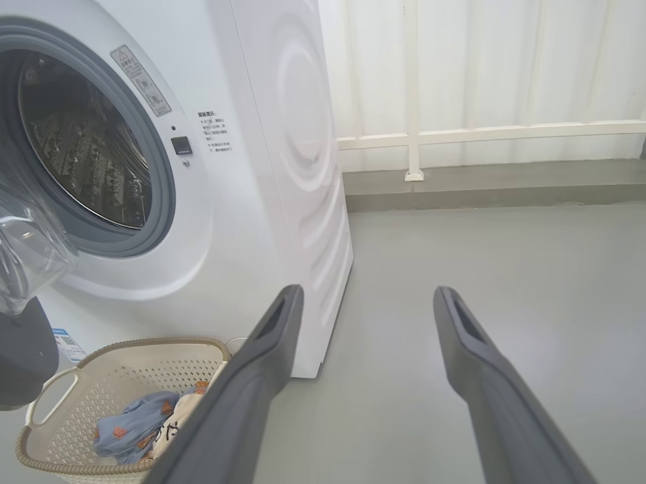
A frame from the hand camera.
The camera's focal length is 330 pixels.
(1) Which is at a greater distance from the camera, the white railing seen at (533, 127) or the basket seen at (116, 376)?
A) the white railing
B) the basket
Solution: A)
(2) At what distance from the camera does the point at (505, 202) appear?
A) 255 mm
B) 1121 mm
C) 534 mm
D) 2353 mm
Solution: B)
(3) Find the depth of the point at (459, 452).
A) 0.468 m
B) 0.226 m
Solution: A)
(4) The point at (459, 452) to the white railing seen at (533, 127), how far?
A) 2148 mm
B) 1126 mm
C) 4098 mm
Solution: B)
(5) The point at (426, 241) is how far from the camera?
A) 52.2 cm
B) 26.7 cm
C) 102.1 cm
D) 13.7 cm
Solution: C)
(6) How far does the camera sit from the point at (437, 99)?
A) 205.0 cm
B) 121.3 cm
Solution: B)
